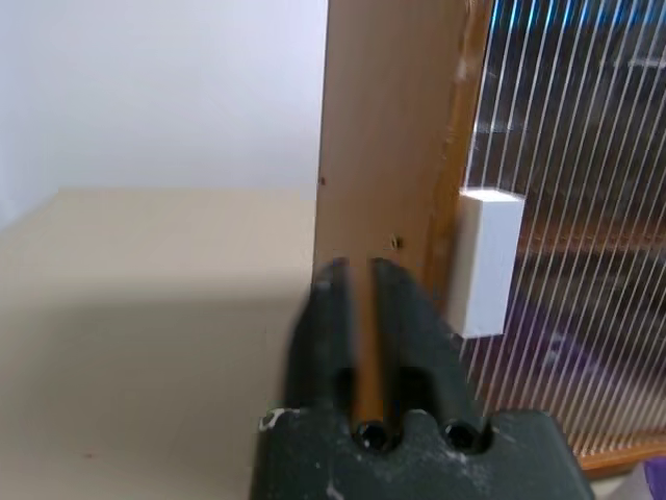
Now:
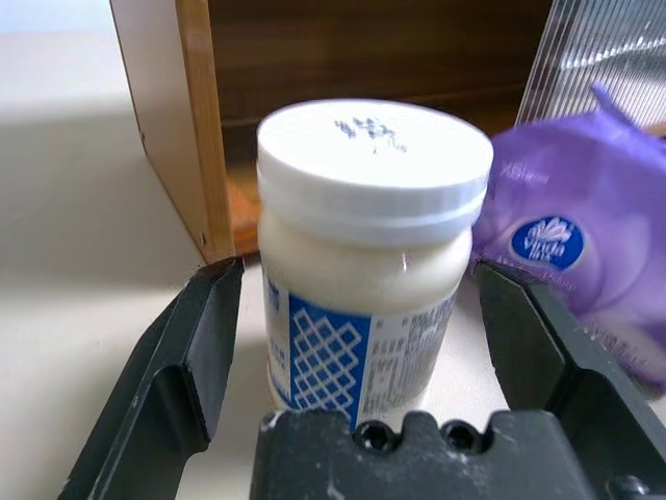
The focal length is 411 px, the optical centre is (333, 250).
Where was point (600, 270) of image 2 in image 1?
out of view
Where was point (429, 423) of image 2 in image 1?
on the gripper
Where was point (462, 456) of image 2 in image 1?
on the gripper
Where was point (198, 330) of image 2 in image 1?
on the gripper
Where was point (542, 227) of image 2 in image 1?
out of view
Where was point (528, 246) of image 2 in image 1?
out of view
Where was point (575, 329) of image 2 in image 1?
on the gripper
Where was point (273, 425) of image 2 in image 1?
on the gripper
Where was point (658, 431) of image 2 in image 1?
on the gripper
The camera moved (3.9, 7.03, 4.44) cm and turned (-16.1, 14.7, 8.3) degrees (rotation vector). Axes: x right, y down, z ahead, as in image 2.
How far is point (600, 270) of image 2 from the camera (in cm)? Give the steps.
Same point in image 1: out of view, so can't triangulate
Estimated depth ≈ 14.8 cm
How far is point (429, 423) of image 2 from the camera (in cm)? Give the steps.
Same point in image 1: it moves with the camera, so can't triangulate
Estimated depth ≈ 6.2 cm
